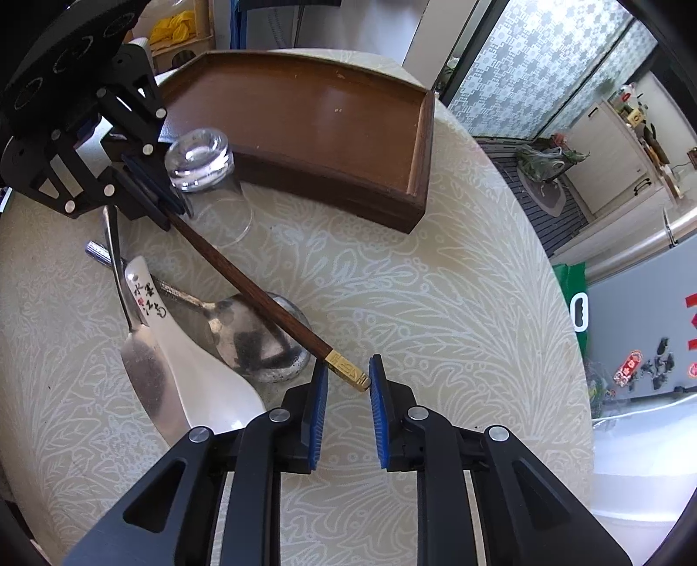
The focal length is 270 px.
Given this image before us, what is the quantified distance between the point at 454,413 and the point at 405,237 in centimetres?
11.9

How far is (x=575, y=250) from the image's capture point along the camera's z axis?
2.532ft

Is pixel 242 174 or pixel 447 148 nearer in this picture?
pixel 242 174

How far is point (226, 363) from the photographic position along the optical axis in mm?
125

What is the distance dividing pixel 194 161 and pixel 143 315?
8.4cm

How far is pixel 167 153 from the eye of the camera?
92 millimetres

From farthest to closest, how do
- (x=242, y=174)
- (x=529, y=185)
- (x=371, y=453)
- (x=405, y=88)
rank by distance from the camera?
(x=529, y=185), (x=405, y=88), (x=242, y=174), (x=371, y=453)

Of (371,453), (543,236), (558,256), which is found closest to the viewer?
(371,453)

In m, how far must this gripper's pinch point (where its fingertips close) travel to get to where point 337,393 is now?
0.02

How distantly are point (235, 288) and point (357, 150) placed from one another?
5.17 inches

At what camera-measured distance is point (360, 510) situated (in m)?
0.12

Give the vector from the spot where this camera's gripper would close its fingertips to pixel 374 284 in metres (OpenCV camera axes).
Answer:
(0.015, -0.042, 0.030)

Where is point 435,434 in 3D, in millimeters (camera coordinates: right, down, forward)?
(26, 41, 68)

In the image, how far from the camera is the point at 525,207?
1052 millimetres

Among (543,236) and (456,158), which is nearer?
(456,158)

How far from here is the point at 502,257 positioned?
188 millimetres

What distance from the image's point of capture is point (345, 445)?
5.04 inches

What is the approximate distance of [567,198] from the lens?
4.007 feet

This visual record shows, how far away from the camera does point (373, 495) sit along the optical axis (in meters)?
0.12

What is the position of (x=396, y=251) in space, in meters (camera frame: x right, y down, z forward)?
(0.031, -0.027, 0.169)

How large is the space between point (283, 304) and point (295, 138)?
4.95 inches

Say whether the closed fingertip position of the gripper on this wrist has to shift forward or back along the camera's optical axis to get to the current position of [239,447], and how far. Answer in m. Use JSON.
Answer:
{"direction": "back", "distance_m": 0.068}

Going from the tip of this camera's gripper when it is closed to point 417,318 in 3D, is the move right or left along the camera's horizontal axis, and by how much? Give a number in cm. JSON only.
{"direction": "right", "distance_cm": 4.1}

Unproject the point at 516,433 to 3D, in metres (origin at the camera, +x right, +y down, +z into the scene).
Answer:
(0.123, 0.102, 0.146)

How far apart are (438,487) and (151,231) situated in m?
0.20

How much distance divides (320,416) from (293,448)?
0.02m

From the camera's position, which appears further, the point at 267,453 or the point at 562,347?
the point at 562,347
